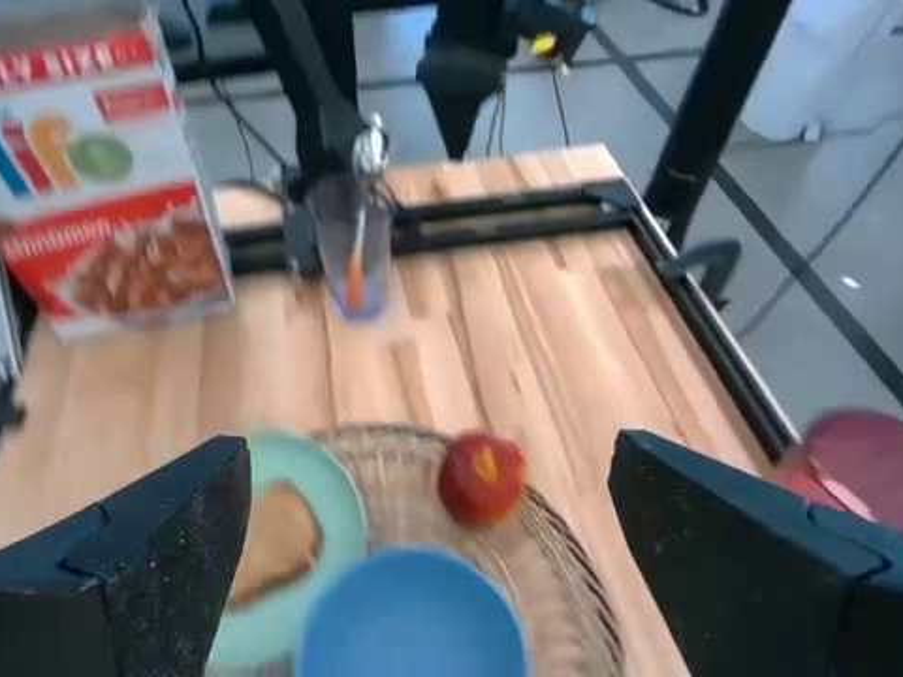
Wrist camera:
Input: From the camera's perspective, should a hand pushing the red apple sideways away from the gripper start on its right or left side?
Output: left
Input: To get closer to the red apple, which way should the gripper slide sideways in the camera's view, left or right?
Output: right
